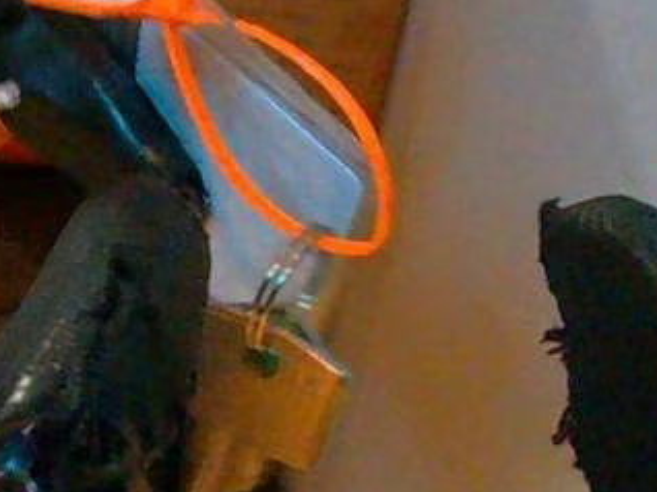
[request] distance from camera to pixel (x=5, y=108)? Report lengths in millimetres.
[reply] approx. 149 mm
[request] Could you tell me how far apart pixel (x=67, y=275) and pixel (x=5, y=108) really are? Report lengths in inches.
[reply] approx. 3.4 in
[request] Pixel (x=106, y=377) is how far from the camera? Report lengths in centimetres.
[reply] approx. 6.7 cm
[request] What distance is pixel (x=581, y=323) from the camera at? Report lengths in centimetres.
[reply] approx. 9.2 cm
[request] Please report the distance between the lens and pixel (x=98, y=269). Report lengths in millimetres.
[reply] approx. 74 mm
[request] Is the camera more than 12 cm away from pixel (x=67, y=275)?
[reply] no
